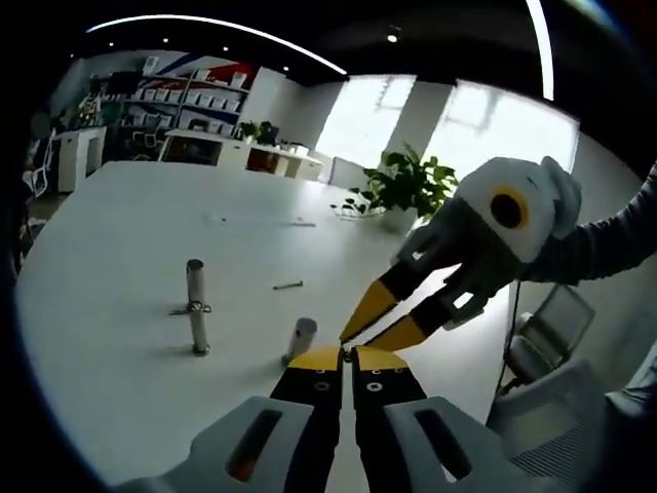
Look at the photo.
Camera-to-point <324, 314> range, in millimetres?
297

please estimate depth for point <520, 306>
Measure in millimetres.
1688

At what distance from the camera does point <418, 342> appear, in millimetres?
125

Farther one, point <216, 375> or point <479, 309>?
point <216, 375>

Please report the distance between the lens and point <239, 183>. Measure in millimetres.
708

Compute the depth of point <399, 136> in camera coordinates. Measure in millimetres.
2653

